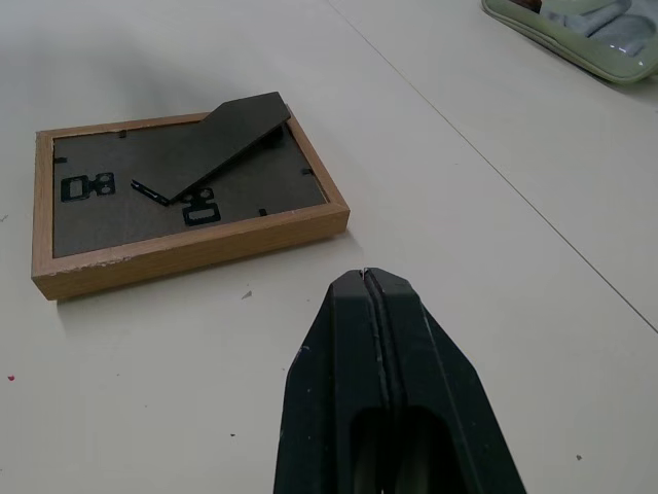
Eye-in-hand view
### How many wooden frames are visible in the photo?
One

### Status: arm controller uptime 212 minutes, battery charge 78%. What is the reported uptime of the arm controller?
The reported uptime of the arm controller is 212 minutes.

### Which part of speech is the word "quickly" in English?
The word "quickly" is an adverb.

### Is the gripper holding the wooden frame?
No, it is not

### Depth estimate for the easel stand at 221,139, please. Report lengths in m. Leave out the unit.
0.255

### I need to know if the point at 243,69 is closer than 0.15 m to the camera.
No

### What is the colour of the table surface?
White

